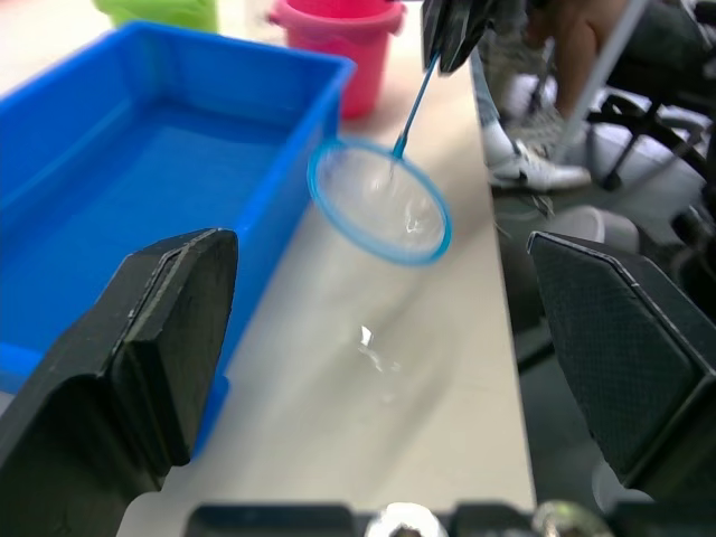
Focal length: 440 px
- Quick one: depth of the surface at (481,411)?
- Roughly 23.3 cm.
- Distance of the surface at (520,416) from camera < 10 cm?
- Nope
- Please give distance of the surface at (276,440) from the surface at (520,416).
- The distance is about 12.8 cm.
